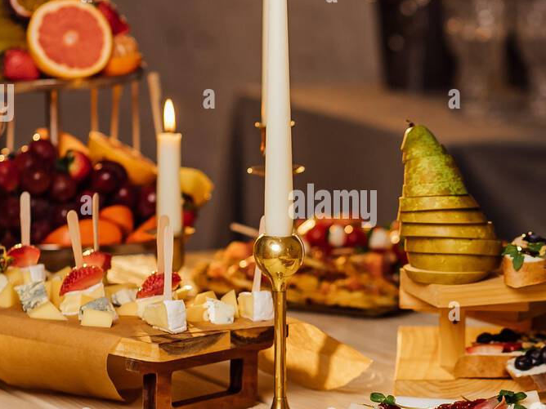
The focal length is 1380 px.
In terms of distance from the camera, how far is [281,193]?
4.29ft

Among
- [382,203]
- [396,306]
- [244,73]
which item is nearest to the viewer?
[396,306]

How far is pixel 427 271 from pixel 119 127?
13.3 ft

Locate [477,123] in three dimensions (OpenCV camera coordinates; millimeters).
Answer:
(521, -206, 3494)

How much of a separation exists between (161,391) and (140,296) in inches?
4.9

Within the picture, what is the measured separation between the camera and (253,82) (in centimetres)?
558

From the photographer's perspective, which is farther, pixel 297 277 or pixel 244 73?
pixel 244 73

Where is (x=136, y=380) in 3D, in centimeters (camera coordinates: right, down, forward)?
(-15, 19, 150)

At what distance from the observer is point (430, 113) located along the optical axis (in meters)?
3.70

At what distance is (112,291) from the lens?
1560 mm

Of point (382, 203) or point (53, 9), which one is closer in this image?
point (53, 9)

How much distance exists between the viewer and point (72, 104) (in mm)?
5349

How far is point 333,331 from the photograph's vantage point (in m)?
1.83

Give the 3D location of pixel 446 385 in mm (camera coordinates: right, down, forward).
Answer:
(191, 200, 1508)

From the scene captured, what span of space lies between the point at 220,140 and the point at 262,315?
13.6 feet

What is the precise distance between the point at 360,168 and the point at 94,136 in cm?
161

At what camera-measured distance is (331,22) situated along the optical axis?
528 centimetres

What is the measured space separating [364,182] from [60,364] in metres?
2.16

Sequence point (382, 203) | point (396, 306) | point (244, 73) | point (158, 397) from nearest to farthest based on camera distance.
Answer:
point (158, 397) → point (396, 306) → point (382, 203) → point (244, 73)

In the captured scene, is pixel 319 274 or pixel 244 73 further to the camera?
pixel 244 73

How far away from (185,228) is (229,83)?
144 inches

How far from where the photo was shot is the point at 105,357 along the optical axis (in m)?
1.43

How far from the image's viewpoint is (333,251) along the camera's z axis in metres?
2.01
